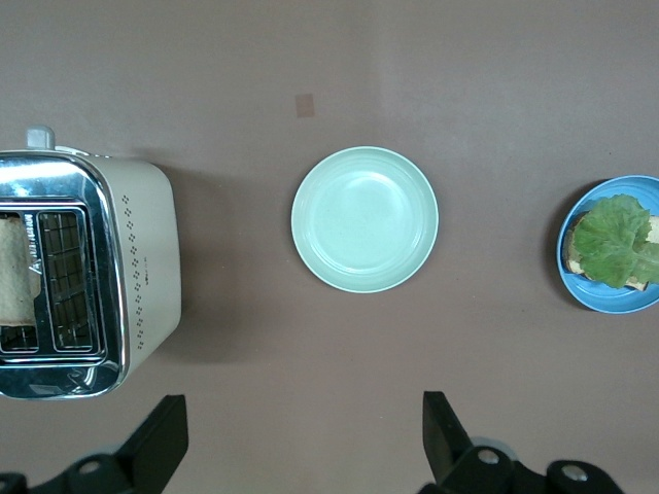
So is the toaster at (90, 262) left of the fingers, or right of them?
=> left
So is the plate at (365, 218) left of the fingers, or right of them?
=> right
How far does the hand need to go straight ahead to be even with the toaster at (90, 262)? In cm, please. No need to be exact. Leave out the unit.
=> 22
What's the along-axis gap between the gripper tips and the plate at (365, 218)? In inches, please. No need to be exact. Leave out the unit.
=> 16
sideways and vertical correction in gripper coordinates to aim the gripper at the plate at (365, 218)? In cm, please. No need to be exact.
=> 5 to the right, 7 up
